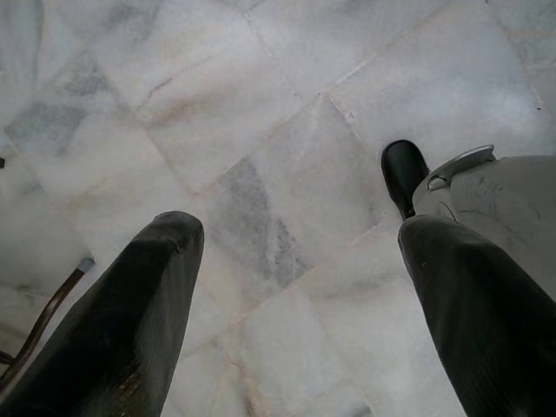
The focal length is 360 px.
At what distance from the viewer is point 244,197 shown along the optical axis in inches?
25.69

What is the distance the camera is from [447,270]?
7.6cm

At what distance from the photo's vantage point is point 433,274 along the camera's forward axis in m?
0.08

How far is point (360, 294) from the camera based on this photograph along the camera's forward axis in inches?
25.54

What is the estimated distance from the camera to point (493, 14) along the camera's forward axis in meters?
0.54

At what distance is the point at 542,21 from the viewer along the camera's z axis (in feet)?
1.73

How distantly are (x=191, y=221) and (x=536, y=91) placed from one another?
0.64 metres

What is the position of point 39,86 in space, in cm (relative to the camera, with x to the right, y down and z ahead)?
(-46.8, -23.3, 68.8)

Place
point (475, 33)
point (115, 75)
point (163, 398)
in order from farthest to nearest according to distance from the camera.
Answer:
point (115, 75) > point (475, 33) > point (163, 398)

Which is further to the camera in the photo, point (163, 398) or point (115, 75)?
point (115, 75)

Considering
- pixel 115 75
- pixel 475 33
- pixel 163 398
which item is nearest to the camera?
pixel 163 398

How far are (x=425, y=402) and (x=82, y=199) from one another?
30.60 inches

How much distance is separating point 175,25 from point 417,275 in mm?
656

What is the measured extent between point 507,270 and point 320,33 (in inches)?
23.32

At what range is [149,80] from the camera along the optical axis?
0.64m

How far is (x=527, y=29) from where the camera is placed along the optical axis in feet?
1.75

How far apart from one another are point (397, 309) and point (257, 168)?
36.1cm

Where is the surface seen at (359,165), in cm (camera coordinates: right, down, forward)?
(13.5, -7.0, 60.9)

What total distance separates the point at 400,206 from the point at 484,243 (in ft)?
1.76

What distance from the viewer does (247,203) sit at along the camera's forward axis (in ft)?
2.14

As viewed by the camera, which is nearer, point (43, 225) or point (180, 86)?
point (180, 86)

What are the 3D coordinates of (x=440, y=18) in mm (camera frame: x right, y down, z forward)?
(249, -290, 547)
